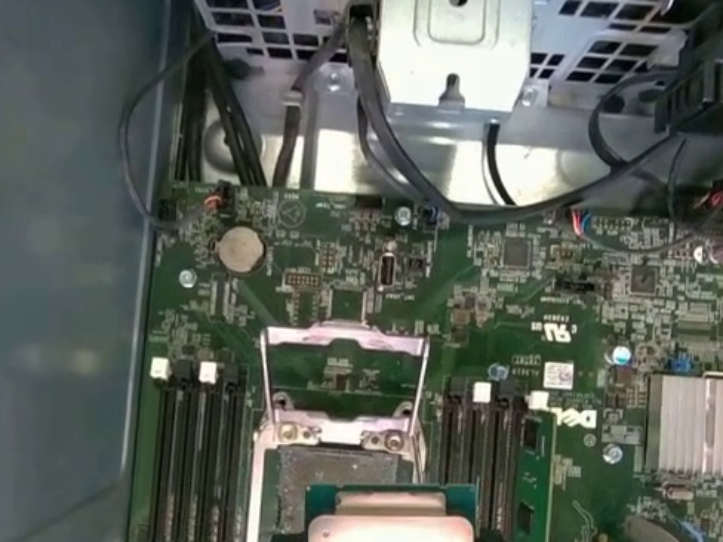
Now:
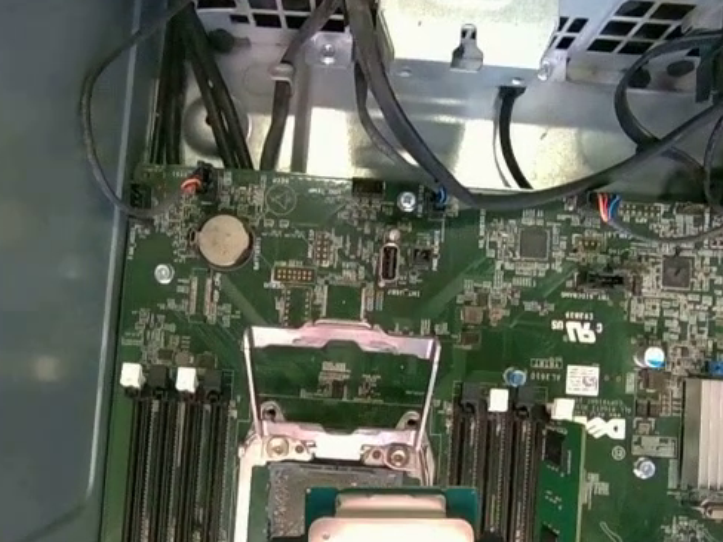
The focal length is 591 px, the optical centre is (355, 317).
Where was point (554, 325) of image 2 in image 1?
[534, 326]
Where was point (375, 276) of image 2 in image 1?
[375, 281]
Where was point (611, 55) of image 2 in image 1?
[587, 84]
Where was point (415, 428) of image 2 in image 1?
[409, 417]
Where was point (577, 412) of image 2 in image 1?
[552, 403]
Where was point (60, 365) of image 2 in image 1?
[97, 358]
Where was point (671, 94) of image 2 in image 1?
[643, 118]
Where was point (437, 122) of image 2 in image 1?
[431, 143]
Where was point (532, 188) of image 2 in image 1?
[515, 204]
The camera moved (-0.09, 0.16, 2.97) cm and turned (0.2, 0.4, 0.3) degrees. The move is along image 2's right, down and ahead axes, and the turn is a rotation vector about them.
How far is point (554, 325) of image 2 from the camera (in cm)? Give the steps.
Same point in image 1: (534, 326)
Lens distortion: small
With the camera's turn undone = (534, 326) rotated by (-0.2, -0.4, -0.3) degrees = (530, 327)
Parallax in x = 530 - 554 = -24 px
Pixels from centre = 530 - 355 = 175 px
Depth = (focal length * move right - pixels from centre * move ahead) / parallax = (591 * (-0.09) - 175 * 2.97) / (-24) = (-53.19 - 519.75) / (-24) = -572.94 / (-24) = 23.9 cm
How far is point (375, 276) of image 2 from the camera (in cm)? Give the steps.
Same point in image 1: (375, 281)
Lens distortion: small
With the camera's turn undone = (375, 281) rotated by (-0.2, -0.4, -0.3) degrees = (371, 283)
Parallax in y = 283 - 276 = 7 px, too small to triangulate
Estimated depth ≈ 23.4 cm
